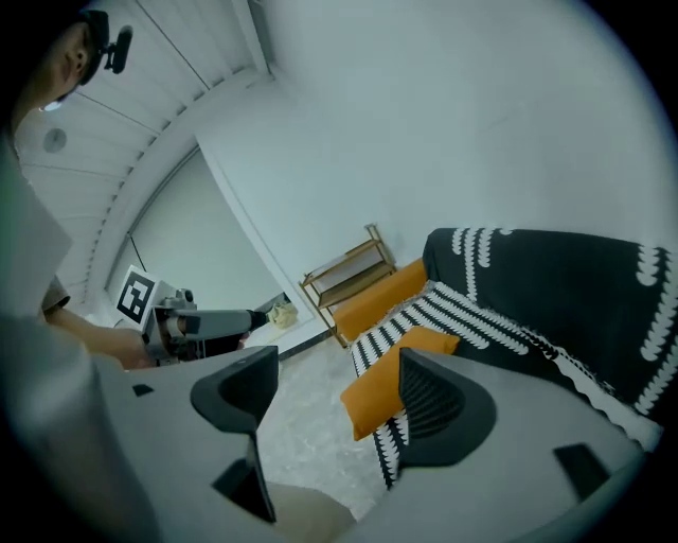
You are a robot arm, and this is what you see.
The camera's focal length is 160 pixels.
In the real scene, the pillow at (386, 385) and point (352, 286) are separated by 0.88 m, point to point.
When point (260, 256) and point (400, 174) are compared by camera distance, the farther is point (260, 256).
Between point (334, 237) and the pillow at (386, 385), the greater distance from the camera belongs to point (334, 237).
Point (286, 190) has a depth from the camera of 1.26 m.
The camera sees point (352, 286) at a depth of 1.24 m.
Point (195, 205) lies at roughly 1.32 m from the camera.
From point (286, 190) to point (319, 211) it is 0.34 m.
